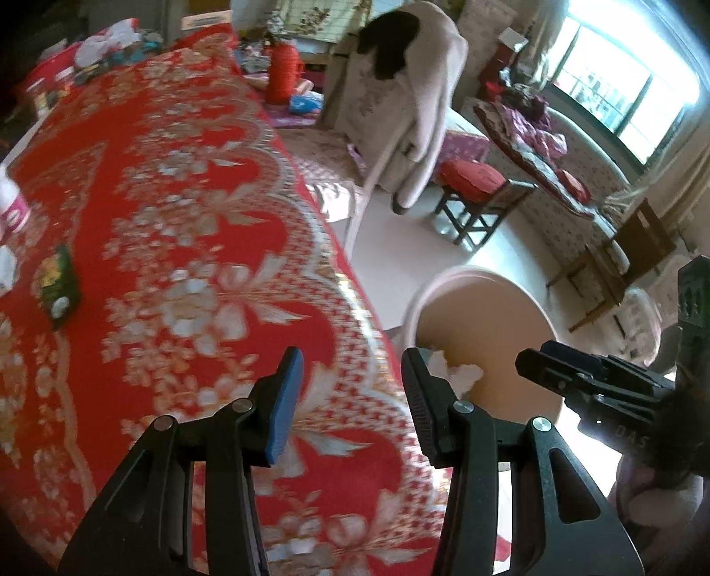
please estimate depth for point (x=326, y=409)
[inches] No need to be exact. Number only.
=> 7
Tell me the distance from the viewpoint to point (x=172, y=115). [inches] No need to be exact. Number only.
=> 13
closest to cam between point (x=159, y=395) and point (x=547, y=172)?
=> point (x=159, y=395)
How far into the scene is point (x=428, y=265), counting from the camera in inches? No need to be exact. Number only.
=> 51
Is distance camera to point (x=259, y=315) smaller than 4 in?
=> No
What's the distance from my viewpoint to point (x=566, y=145) in inches? No need to be exact. Number only.
=> 67
Tell me the distance between point (x=428, y=265) and point (x=566, y=145). [inches] No need to be exact. Number only.
=> 80
How long would a straight line from point (x=326, y=409) to point (x=547, y=172) be in inches? No need to be exact. Number only.
=> 92
